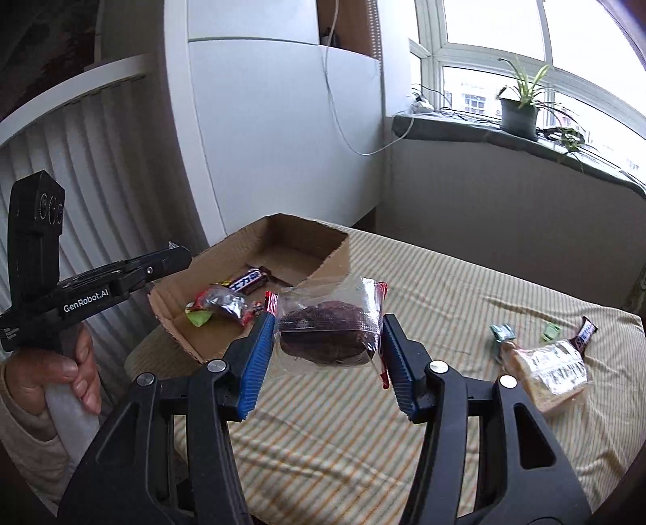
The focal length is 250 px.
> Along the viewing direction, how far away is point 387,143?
75.6 centimetres
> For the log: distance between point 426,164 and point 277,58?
55.7 centimetres
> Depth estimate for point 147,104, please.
29.0 centimetres
